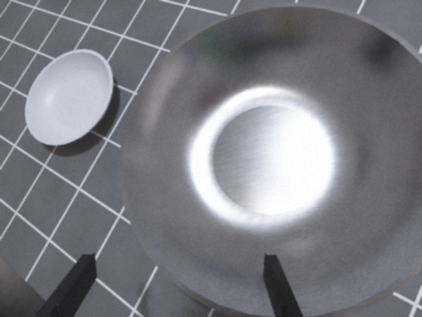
Query: Give an estimate of the distance between pixel (143, 188) and the bowl at (69, 97). [millimetres]
Result: 141
Query: Let me know the depth of the bowl at (69, 97). [millimetres]
Result: 247
Query: Pixel (103, 227) and pixel (278, 17): which one is nearer to the camera?
Result: pixel (278, 17)
Query: How far apart are pixel (278, 17) and pixel (168, 253) in real space, point to point? [millimetres]
Result: 164
Query: does pixel (168, 253) exceed 300mm in distance from the camera
Yes or no?
Result: No
